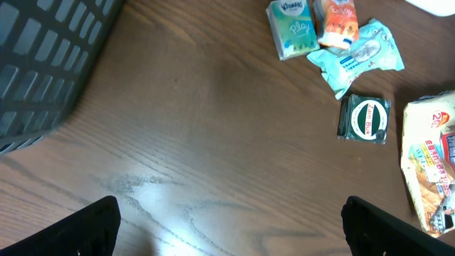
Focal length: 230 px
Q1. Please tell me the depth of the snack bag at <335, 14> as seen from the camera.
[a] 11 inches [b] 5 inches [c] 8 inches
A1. [a] 11 inches

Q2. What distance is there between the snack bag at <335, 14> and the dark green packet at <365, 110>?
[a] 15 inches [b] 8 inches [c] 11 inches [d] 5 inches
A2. [d] 5 inches

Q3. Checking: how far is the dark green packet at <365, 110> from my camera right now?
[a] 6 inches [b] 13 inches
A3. [b] 13 inches

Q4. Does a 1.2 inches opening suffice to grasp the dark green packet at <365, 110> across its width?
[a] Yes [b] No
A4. [b] No

